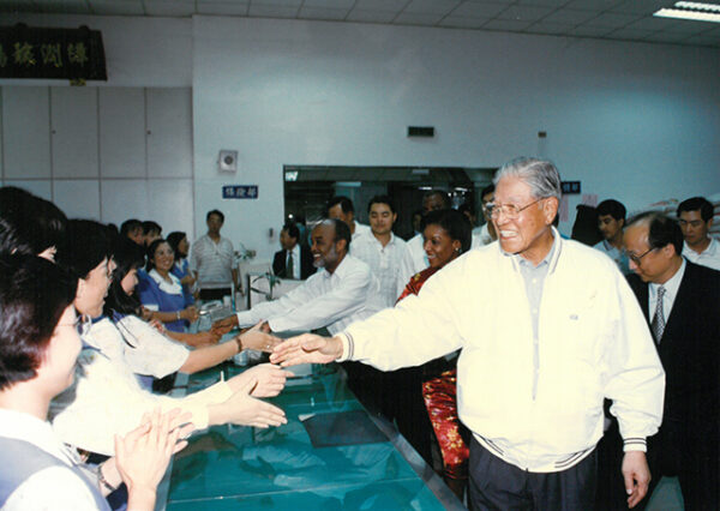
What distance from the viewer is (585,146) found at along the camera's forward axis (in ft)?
25.4

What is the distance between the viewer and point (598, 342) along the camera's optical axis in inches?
59.6

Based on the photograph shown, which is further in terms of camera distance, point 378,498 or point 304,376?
point 304,376

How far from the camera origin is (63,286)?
3.01 ft

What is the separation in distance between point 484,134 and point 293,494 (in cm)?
674

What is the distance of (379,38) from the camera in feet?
23.1

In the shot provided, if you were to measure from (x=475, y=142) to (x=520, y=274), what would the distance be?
20.1 feet

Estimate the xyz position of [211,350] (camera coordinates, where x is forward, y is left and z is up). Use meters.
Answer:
(2.18, 0.62, -0.40)

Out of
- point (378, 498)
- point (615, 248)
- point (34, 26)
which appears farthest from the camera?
point (34, 26)

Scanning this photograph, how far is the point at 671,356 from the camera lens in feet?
6.63

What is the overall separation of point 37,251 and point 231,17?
6022mm

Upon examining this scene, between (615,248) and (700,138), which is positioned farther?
(700,138)

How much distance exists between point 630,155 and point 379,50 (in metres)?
4.15

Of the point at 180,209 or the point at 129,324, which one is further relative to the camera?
the point at 180,209

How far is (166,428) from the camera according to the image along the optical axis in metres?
1.03

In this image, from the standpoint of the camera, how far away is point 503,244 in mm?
1612

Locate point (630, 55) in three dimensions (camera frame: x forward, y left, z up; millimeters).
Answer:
(7883, -4112, 3036)

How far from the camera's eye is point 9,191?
1.59m

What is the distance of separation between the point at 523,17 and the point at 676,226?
19.0 feet

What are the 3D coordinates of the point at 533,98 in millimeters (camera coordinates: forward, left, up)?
(7562, -2528, 2283)

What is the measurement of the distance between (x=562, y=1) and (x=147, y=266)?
18.9 feet

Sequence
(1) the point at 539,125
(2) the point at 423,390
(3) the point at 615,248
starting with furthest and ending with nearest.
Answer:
(1) the point at 539,125 > (3) the point at 615,248 > (2) the point at 423,390

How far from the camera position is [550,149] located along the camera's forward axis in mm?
7621
